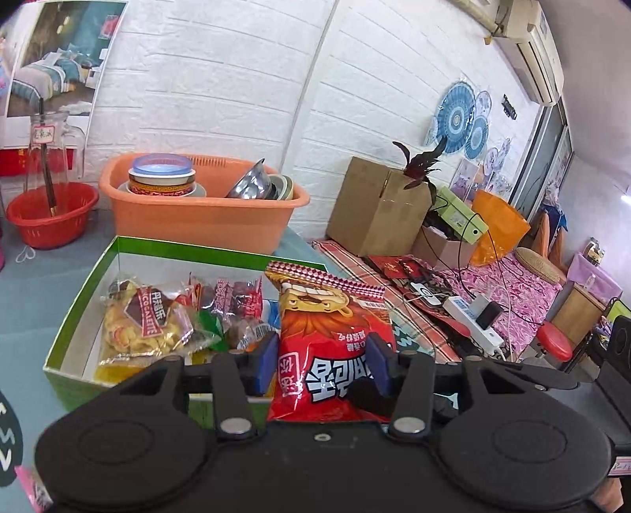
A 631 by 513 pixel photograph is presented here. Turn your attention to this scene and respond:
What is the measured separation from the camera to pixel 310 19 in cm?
46.7

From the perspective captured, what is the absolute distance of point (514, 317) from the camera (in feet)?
2.71

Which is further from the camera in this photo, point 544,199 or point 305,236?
point 544,199

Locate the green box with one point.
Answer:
(79, 316)

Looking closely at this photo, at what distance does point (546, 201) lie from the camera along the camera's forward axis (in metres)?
2.19

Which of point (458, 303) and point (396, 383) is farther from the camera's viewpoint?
point (458, 303)

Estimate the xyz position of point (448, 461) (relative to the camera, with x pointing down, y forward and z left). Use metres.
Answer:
(0.038, 0.046, -0.025)

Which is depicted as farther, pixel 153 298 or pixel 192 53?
pixel 192 53

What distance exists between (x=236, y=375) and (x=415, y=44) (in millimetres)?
939

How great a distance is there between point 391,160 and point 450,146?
34.9 cm

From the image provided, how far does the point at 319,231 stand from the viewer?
0.87 metres

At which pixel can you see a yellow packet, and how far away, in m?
[146,328], 0.209 m

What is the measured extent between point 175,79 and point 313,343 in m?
0.55

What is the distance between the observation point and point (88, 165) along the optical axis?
0.39 meters

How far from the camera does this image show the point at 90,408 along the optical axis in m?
0.05

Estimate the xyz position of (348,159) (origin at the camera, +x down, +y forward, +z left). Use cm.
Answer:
(-30.6, 77.1, -6.9)

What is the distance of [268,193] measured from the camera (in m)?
0.42

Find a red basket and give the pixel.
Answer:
[51,222]

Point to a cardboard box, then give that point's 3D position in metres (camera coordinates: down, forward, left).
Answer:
(375, 209), at (-0.154, 0.730, -0.132)

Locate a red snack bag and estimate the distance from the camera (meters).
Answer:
(331, 347), 0.135 meters

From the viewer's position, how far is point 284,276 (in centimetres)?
16.8

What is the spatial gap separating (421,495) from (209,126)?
2.049ft

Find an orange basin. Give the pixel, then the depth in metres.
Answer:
[205,221], 0.356 metres
